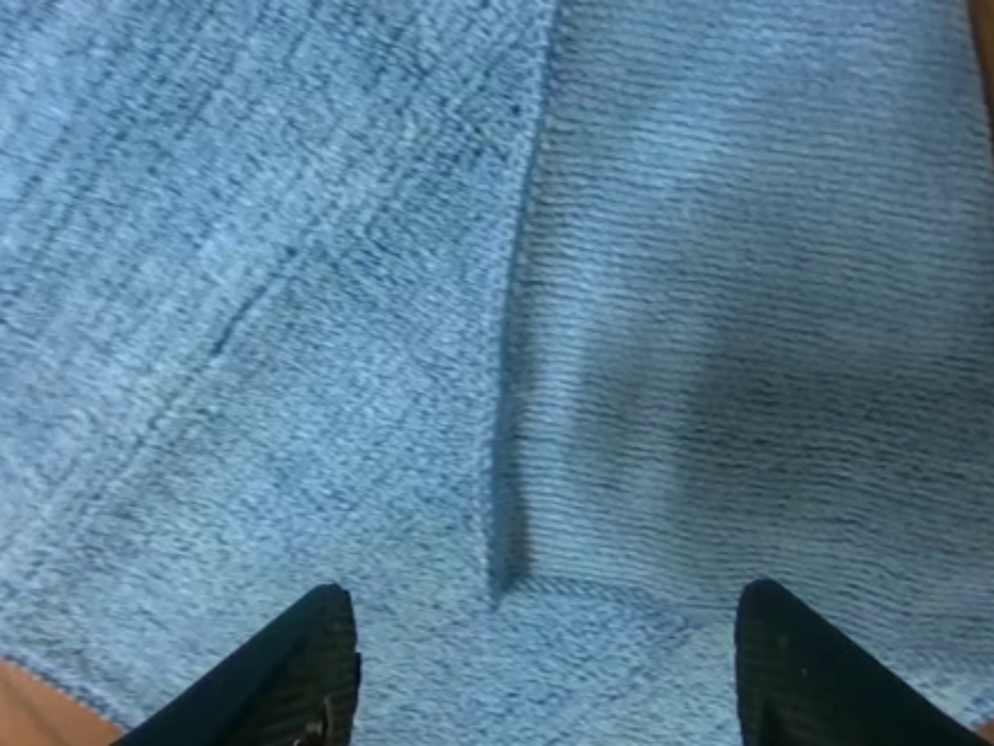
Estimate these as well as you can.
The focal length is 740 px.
Input: gripper to the cloth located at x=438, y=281: go left or go right?
Output: Left.
Input: what is distance of the cloth to the camera
(in centimetres)
Output: Around 14.3 cm.
Input: wrist view, fingers at the cloth, up or down?
Output: Up.
